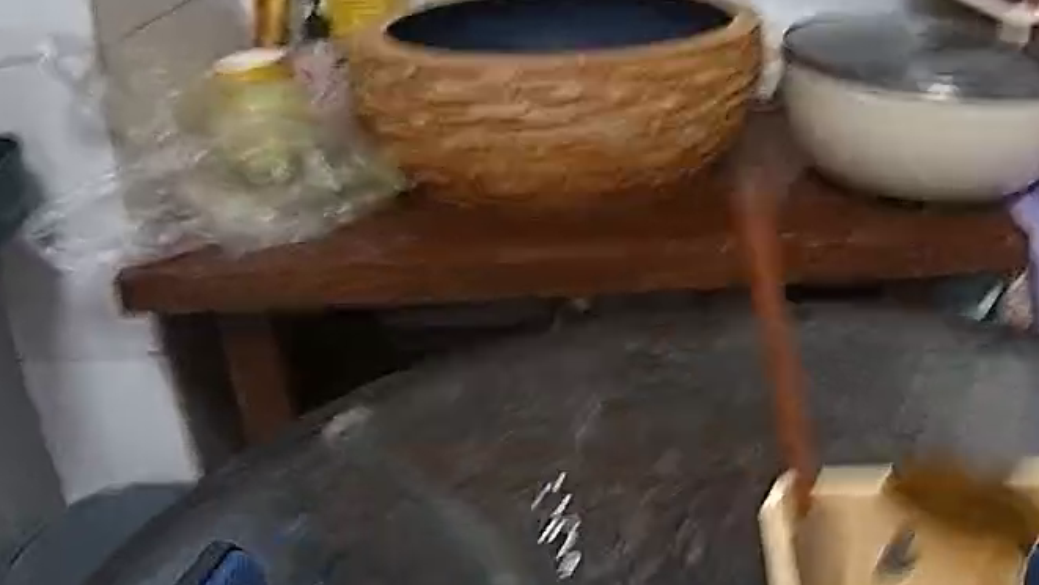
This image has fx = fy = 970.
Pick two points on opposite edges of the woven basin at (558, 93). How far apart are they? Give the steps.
True span ≈ 36.2 cm
Edge pixels: (348, 97), (753, 97)
Apparent span = 753 - 348 = 405 px
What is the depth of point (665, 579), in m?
0.437
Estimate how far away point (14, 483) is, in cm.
78.1
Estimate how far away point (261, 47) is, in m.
1.030
